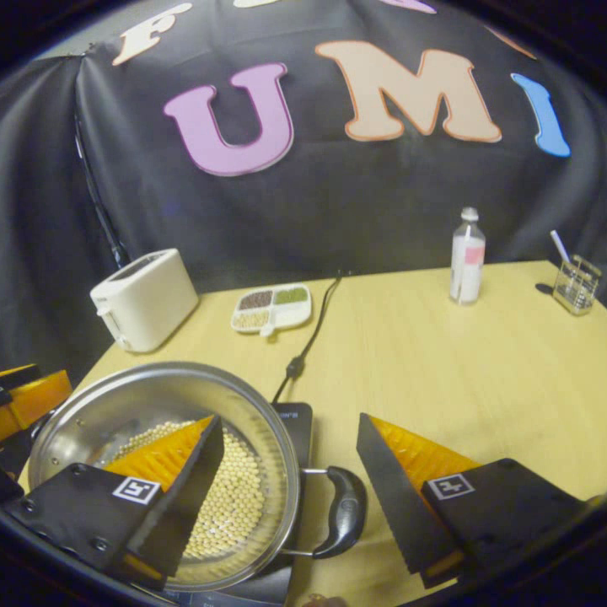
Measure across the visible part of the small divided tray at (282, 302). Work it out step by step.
Actual size ≈ 15.8 cm
Edges: (233, 315), (311, 301)
Size in the image = √((311 - 233)² + (315 - 301)²) = 79 px
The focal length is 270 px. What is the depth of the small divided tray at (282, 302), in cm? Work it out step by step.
Distance from the camera = focal length × actual size / size in the image = 270 × 15.8 / 79 = 54.0 cm
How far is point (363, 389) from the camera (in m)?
0.341
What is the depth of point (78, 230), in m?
0.489
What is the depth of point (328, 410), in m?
0.323
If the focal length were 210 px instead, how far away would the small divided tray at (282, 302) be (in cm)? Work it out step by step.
Distance from the camera = focal length × actual size / size in the image = 210 × 15.8 / 79 = 42.0 cm
